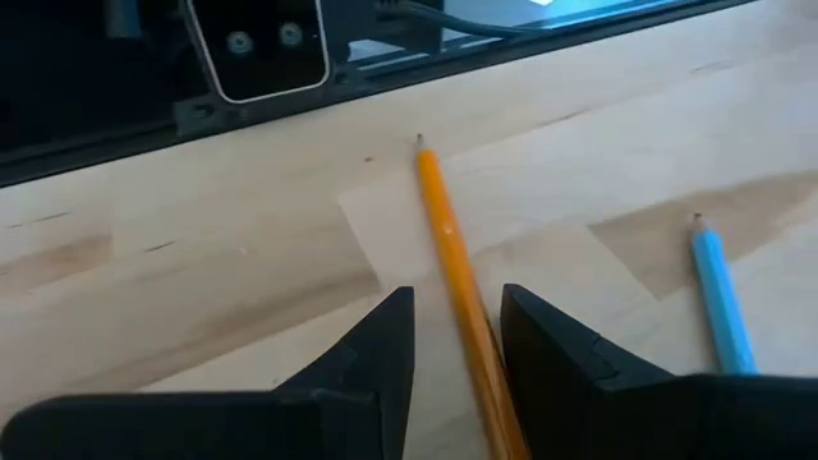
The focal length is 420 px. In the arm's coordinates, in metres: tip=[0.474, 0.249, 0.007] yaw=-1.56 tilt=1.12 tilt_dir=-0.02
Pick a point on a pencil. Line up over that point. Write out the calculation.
Pencil: at (501, 426)
Where the gripper would land: (454, 310)
Offset right in the picture ≈ 0.010 m
Offset up in the picture ≈ -0.029 m
Picture right, in the arm's axes = (cos(yaw), sin(yaw)) = (cos(-1.56), sin(-1.56)) = (0.011, -1.000)
Picture up, in the arm's axes = (-sin(yaw), cos(yaw)) = (1.000, 0.011)
Move = offset right · picture right + offset up · picture up = 0.010 · (0.011, -1.000) + (-0.029) · (1.000, 0.011) = (-0.029, -0.010) m
Goal = tip + move = (0.474, 0.249) + (-0.029, -0.010) = (0.445, 0.239) m
Length of the move = √((-0.029)² + (-0.010)²) = 0.031 m
Already lined up (within 0.02 m)? 0.031 ≥ 0.02, so no
